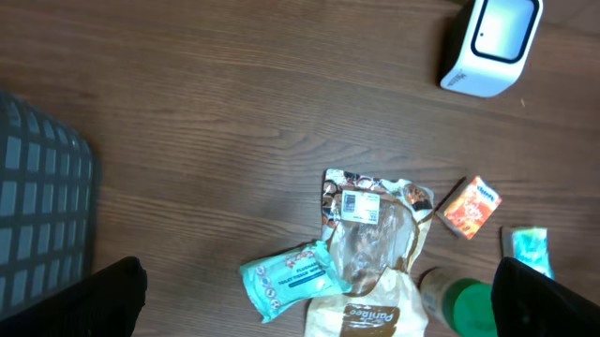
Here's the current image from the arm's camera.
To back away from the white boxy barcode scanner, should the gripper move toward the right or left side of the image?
left
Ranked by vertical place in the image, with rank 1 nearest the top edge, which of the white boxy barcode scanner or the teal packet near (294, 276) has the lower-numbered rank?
the white boxy barcode scanner
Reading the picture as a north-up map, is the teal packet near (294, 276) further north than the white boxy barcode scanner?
no
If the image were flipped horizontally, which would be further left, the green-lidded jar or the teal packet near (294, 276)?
the green-lidded jar
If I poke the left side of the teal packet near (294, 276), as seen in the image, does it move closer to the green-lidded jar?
yes
